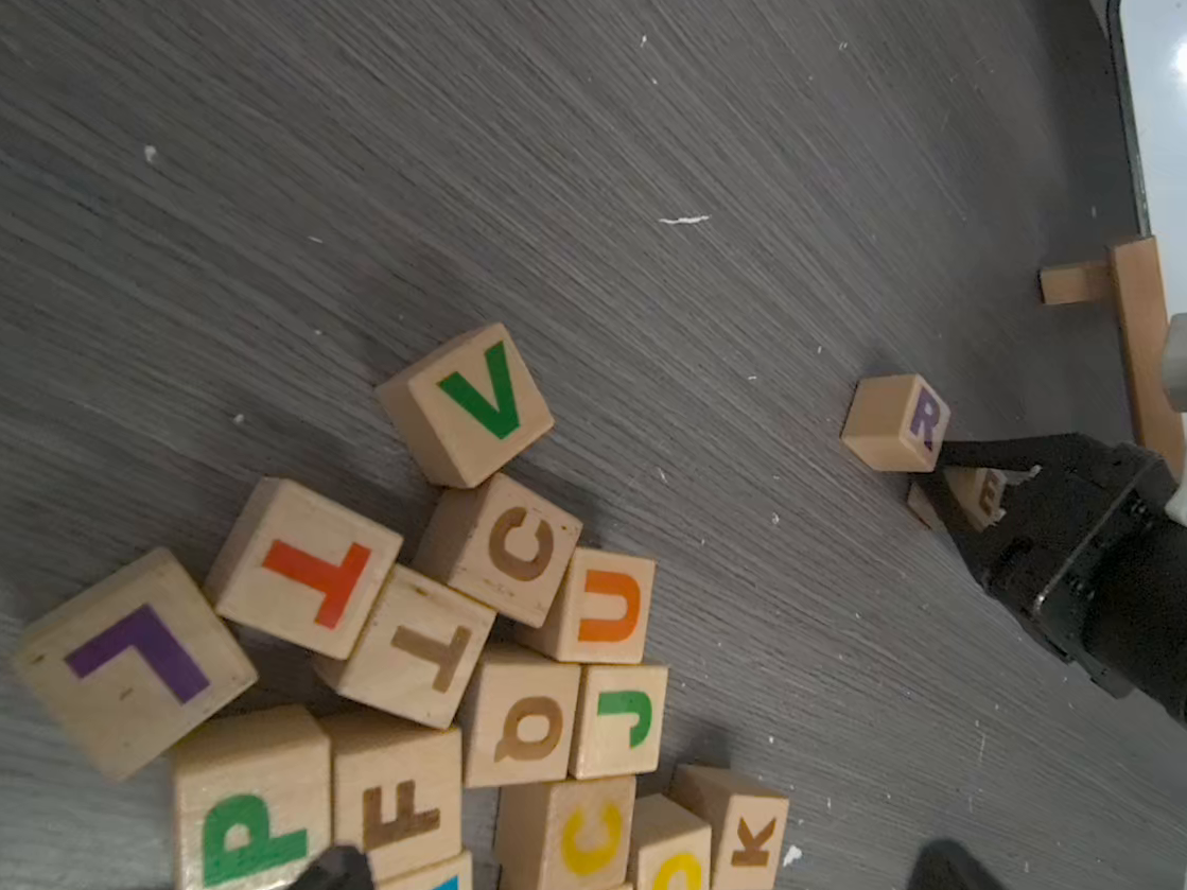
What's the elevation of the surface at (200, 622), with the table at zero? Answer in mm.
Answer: 29 millimetres.
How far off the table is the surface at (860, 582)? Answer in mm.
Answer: 0 millimetres.
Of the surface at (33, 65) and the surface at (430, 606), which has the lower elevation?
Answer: The surface at (33, 65).
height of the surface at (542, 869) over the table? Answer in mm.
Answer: 30 millimetres.
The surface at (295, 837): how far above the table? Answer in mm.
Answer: 30 millimetres.
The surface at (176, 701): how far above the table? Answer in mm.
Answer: 29 millimetres.
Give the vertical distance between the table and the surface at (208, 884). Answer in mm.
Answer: 29 millimetres.
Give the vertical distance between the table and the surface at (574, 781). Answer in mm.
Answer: 29 millimetres.
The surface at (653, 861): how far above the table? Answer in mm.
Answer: 30 millimetres.
